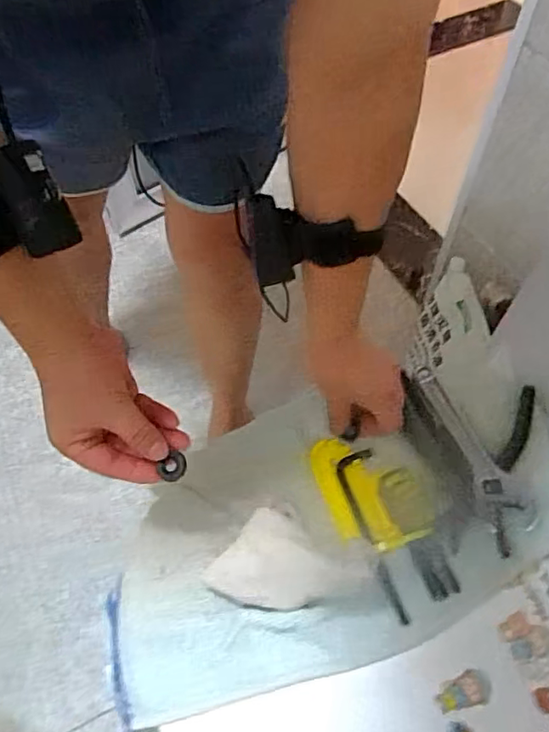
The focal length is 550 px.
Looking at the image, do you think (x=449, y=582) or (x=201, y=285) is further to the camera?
(x=201, y=285)

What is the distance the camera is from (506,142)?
2.540 feet

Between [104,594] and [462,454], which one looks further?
[104,594]

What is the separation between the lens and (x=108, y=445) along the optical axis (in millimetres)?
411

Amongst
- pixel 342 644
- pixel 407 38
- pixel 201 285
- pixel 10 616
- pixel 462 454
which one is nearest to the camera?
pixel 407 38

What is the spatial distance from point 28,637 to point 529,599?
71.2cm

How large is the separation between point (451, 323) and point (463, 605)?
51.6cm

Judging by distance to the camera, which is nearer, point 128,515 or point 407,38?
point 407,38

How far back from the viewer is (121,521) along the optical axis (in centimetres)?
92.9

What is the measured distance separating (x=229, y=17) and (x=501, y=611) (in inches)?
21.66

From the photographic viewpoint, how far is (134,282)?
3.795 feet

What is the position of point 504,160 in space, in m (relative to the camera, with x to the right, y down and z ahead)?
(0.327, -0.292, 0.784)

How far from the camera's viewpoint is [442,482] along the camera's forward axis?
0.519 metres

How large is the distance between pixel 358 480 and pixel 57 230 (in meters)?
0.345

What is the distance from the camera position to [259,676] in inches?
17.88

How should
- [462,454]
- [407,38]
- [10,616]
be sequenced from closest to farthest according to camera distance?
[407,38], [462,454], [10,616]

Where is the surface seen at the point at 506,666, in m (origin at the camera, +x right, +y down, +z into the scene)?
(0.187, 0.242, 0.458)

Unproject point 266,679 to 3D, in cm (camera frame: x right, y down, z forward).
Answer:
(-0.7, 25.4, 45.4)

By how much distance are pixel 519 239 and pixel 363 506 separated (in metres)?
0.491

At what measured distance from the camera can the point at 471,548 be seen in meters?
0.490

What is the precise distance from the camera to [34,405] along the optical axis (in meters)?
1.040

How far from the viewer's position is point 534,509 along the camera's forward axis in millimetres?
489
